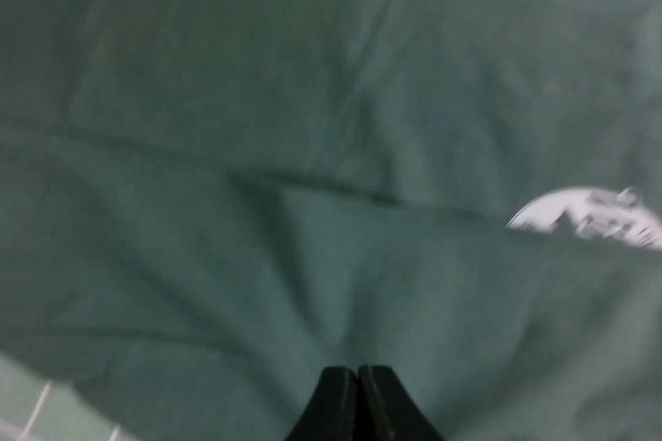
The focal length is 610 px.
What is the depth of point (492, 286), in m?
0.292
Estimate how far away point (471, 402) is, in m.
0.287
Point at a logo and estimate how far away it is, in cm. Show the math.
Position in the image: (593, 221)
Edges: (592, 238), (599, 188)
Size in the image = √((599 − 592)² + (238 − 188)²) = 50 px
Physical size ≈ 2.5 cm
Distance from the camera = focal length × physical size / size in the image = 610 × 2.5 / 50 = 30.5 cm
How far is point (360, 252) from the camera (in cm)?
31.1
